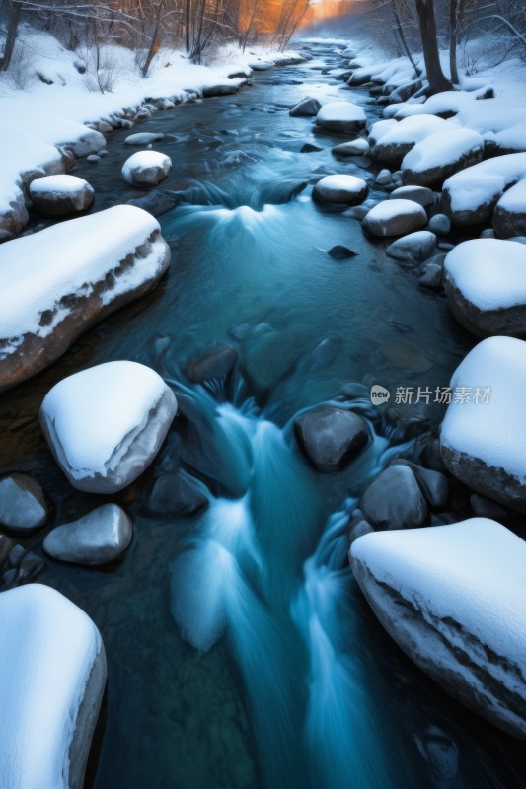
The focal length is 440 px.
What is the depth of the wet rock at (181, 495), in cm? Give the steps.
Opposite edges: (147, 500), (208, 500)
True size ≈ 35.8 cm
Size in pixels = 208 − 147 = 61 px
Depth = focal length × true size / size in pixels = 440 × 35.8 / 61 = 258.2 cm
